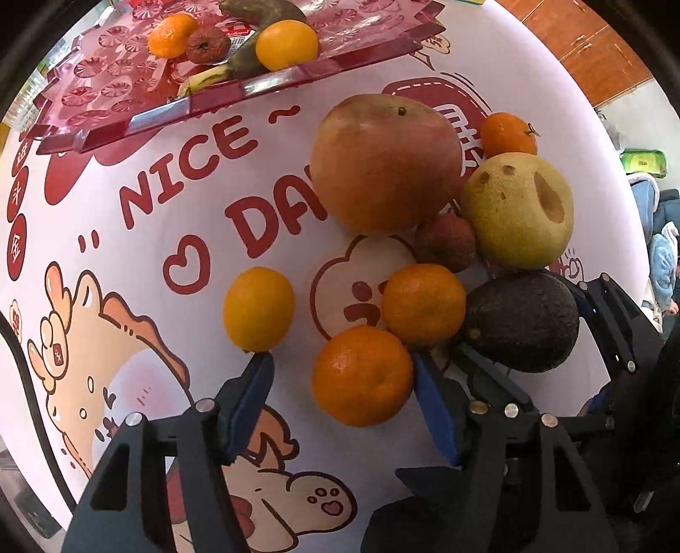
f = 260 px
Measure the spot at pixel (222,284) to the spot at pixel (417,141), straight line. Report lengths in centimeters. Roughly is fine. Answer in a sentence.
=> The spot at pixel (222,284) and the spot at pixel (417,141) are 11 cm apart.
What's the depth of the spot at pixel (307,306) in this frame, in centimeters? Roughly is fine. Answer in a sentence.
=> The spot at pixel (307,306) appears at a camera distance of 13 cm.
Camera distance of the spot at pixel (429,334), in centimeters? Roughly is fine. Answer in a sentence.
=> Measured from the camera, the spot at pixel (429,334) is 11 cm away.
Let me know whether the spot at pixel (417,141) is farther from the camera than 6 cm. Reply YES or NO.
=> YES
what is distance between the spot at pixel (519,273) and the spot at pixel (502,122)
Report lengths in centimeters. Roughly is fine. Answer in a sentence.
=> The distance separating the spot at pixel (519,273) and the spot at pixel (502,122) is roughly 10 cm.
Depth estimate for the spot at pixel (519,273), please. Report lengths in centimeters. Roughly is fine. Answer in a sentence.
=> Measured from the camera, the spot at pixel (519,273) is 11 cm away.
How far is the spot at pixel (514,352) away from the spot at pixel (429,334), in centimeters? Roughly is fine. Answer in a sentence.
=> The vector from the spot at pixel (514,352) to the spot at pixel (429,334) has a length of 5 cm.
How far into the scene is the spot at pixel (222,284), counting from the camera, in centimeters? Roughly is fine. Answer in a sentence.
=> The spot at pixel (222,284) appears at a camera distance of 12 cm.
